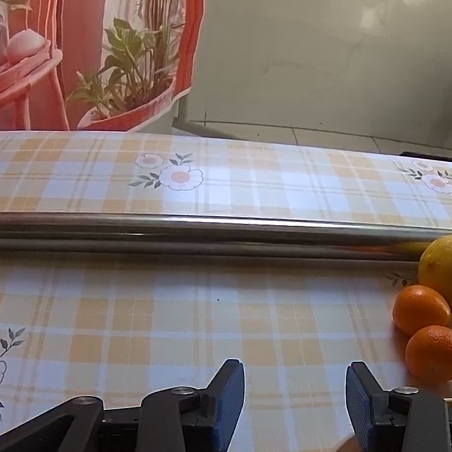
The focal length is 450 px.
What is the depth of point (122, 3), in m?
0.720
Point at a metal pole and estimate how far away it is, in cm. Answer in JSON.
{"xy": [87, 232], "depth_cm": 27.7}
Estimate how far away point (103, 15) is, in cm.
69.1
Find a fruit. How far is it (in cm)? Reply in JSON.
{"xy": [418, 308], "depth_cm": 28.0}
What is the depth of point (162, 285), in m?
0.286
